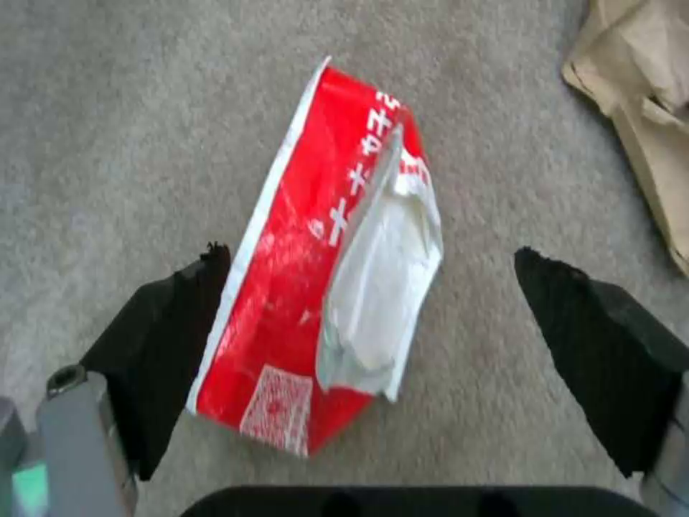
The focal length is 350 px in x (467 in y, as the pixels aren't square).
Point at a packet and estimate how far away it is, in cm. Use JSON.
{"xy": [301, 287], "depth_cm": 17.6}
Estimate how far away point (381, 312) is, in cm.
17.4
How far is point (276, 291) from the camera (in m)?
0.17
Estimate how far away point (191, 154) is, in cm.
20.4
